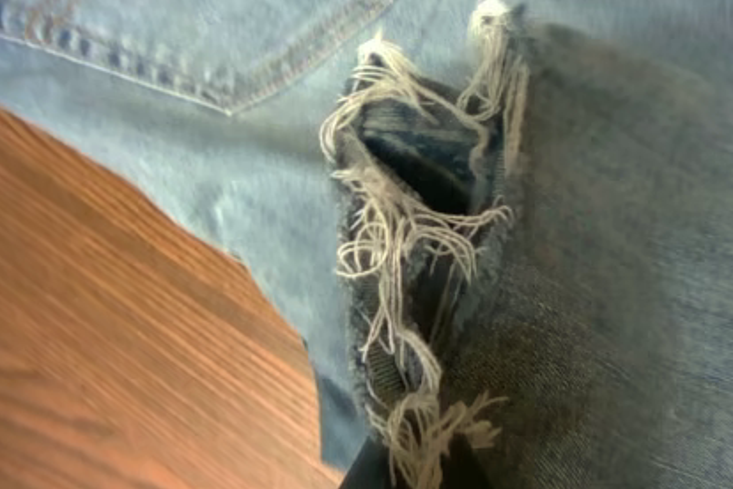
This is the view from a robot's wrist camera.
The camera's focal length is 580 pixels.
### Measure the gap from the fingertips to the denim at (678, 314). Answer in cm. Round it. Leave out the unit.
9

